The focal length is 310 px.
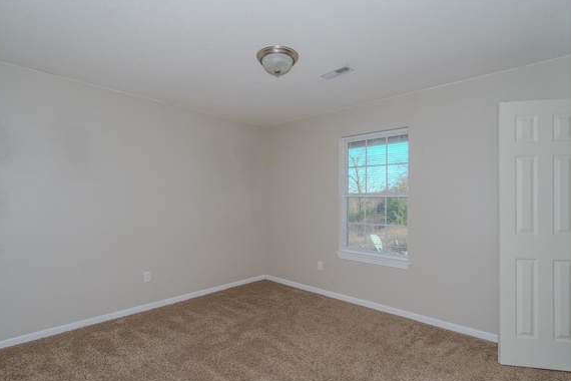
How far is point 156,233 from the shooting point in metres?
3.81

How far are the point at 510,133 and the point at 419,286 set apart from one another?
180cm

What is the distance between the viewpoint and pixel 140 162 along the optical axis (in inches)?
144

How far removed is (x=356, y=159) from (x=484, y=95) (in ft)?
5.11

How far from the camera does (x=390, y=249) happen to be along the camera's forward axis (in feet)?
12.5

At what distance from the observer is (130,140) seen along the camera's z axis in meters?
3.59

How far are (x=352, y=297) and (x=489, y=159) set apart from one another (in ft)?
7.30

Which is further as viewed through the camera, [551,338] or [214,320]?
[214,320]

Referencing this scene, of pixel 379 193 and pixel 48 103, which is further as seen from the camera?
pixel 379 193

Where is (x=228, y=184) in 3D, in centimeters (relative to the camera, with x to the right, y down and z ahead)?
(-84, -8, 461)

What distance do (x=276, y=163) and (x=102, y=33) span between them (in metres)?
3.09

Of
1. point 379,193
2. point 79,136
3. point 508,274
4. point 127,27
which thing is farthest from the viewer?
point 379,193

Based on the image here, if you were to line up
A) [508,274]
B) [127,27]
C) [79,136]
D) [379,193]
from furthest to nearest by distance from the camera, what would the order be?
[379,193] → [79,136] → [508,274] → [127,27]

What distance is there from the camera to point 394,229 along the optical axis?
3783 mm

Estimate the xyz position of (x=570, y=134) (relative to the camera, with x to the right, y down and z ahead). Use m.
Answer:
(2.14, -0.42, 2.42)

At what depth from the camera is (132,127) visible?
11.8 feet

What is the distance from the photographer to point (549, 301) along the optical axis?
248cm

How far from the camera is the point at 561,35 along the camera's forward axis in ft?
7.71

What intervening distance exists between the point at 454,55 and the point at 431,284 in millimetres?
2258

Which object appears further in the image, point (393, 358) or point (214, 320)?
point (214, 320)

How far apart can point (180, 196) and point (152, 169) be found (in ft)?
1.61

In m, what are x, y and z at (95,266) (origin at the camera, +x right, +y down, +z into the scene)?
(-2.03, 0.81, 3.30)

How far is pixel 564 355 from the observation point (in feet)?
8.06
